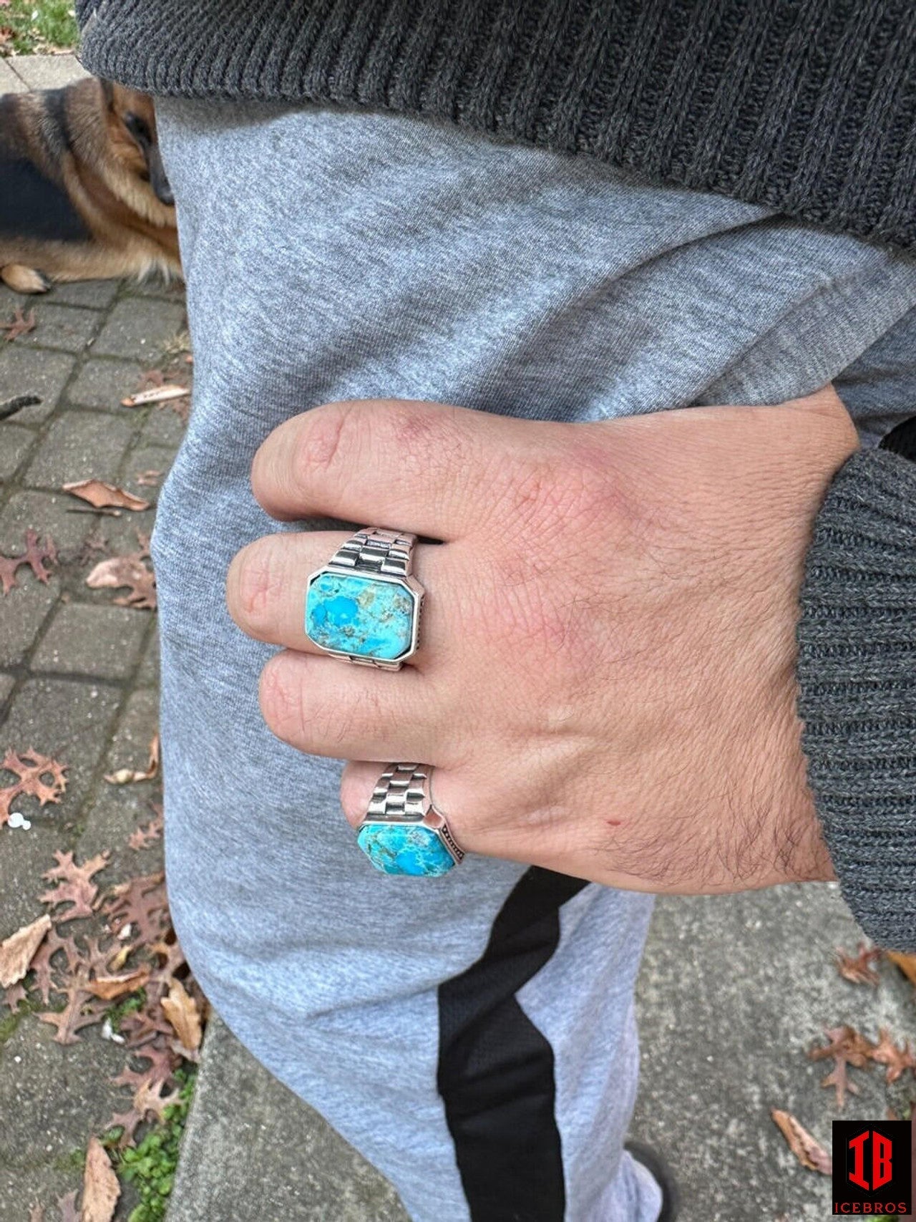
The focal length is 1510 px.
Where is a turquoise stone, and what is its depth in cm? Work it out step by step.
Position in the image: (359, 615)
Opposite edges: (305, 601), (412, 629)
Apparent size = √((412 - 305)² + (629 - 601)²) = 111 px
Actual size ≈ 1.8 cm
Distance = focal length × actual size / apparent size = 1510 × 1.8 / 111 = 24.5 cm
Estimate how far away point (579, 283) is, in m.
0.251
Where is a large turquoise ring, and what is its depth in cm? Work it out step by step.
Position in the image: (366, 600)
Opposite edges: (356, 661), (380, 527)
Apparent size = √((380 - 356)² + (661 - 527)²) = 136 px
Actual size ≈ 2.3 cm
Distance = focal length × actual size / apparent size = 1510 × 2.3 / 136 = 25.5 cm
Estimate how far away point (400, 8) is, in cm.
24.9
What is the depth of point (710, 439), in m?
0.256
